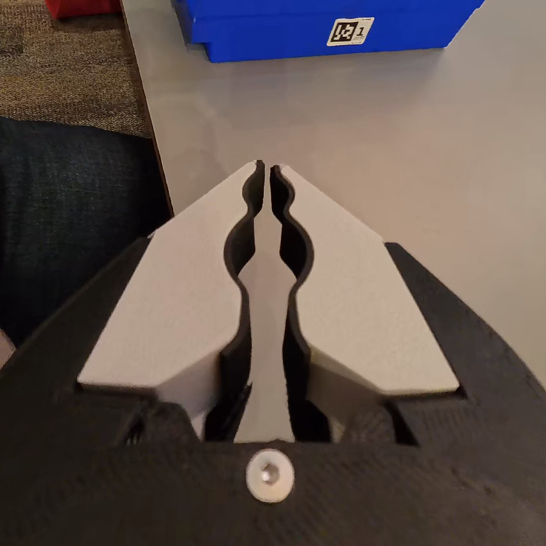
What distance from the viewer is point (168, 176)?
286 mm

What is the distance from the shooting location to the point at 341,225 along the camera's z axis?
0.329ft

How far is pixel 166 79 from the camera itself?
0.321 m

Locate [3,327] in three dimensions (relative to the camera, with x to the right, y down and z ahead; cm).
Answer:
(-18.4, 3.4, 27.8)

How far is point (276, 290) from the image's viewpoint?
26.9cm

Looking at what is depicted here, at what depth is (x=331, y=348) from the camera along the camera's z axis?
7.3 centimetres

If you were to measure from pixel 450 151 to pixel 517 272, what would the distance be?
0.116m

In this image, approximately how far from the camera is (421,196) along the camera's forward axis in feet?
1.044

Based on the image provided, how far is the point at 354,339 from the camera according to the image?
0.246 ft

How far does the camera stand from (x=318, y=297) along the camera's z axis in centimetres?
8.2

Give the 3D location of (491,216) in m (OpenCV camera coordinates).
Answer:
(0.180, -0.049, 0.322)

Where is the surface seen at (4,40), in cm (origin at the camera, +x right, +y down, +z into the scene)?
(-86.8, -74.9, 115.0)

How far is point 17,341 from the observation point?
0.943 ft

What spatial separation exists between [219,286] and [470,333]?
0.049m
